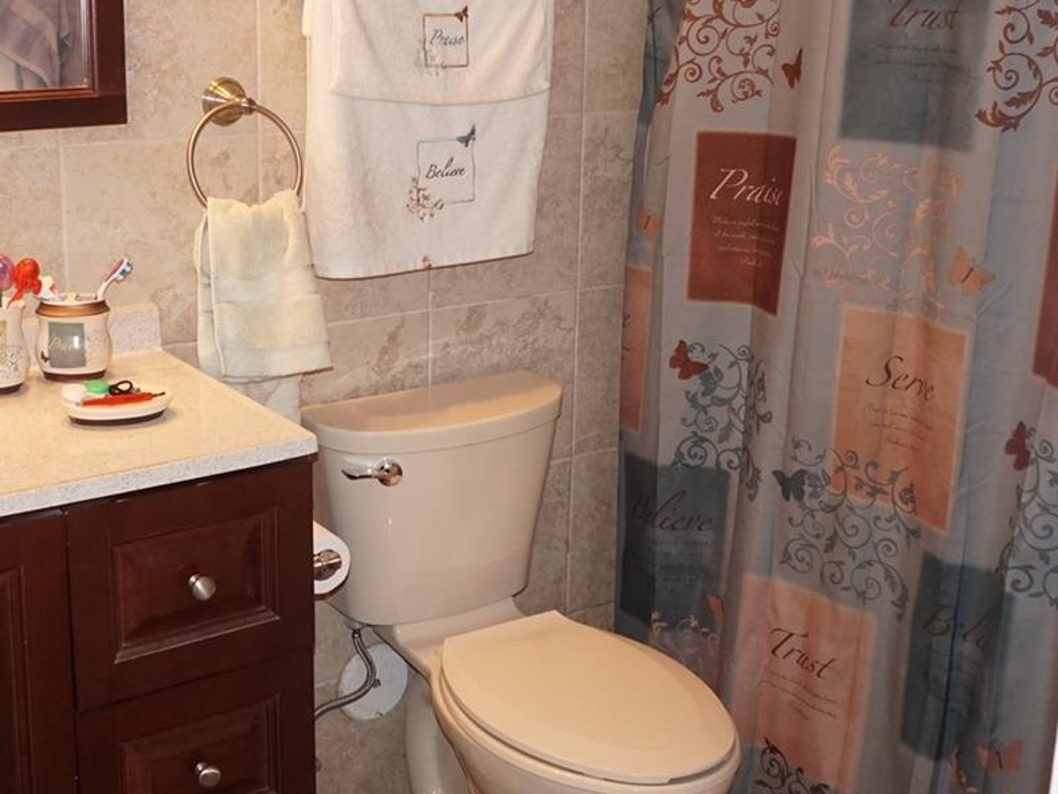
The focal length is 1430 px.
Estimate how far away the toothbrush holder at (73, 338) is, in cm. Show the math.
Endpoints: (69, 298), (69, 380)
Real span ≈ 11.0 cm
Span in the image = 380 - 298 = 82 px
Distance from the camera = focal length × real span / span in the image = 1430 × 11.0 / 82 = 191.8 cm
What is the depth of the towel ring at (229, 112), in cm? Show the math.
Endpoints: (207, 84), (207, 203)
Real span ≈ 17.1 cm
Span in the image = 203 - 84 = 119 px
Distance from the camera = focal length × real span / span in the image = 1430 × 17.1 / 119 = 205.5 cm
